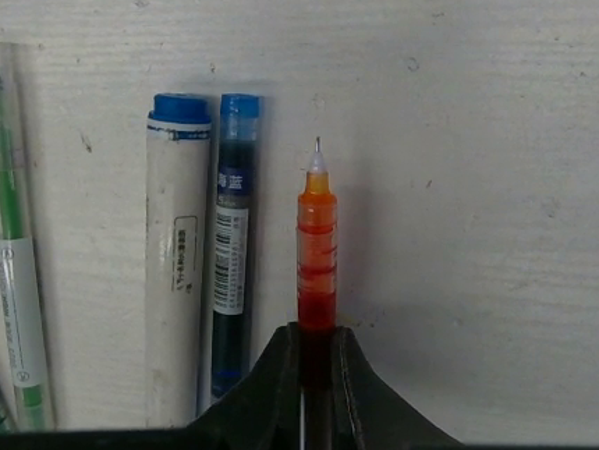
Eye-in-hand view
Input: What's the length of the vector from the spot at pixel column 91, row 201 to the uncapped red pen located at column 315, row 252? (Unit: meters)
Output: 0.070 m
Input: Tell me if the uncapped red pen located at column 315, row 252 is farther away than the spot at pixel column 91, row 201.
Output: no
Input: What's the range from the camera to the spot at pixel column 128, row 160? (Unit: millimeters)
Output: 152 mm
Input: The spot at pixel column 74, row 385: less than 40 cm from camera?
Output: yes
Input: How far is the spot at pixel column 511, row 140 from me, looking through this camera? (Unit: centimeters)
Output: 13.1 cm
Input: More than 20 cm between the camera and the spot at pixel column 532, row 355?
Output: no
